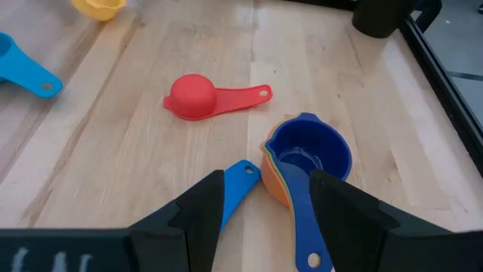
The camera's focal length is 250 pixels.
- gripper advance to level with the dark blue cup at (309, 155) (centimetres): 15
- the dark blue cup at (309, 155) left-right relation to gripper: right
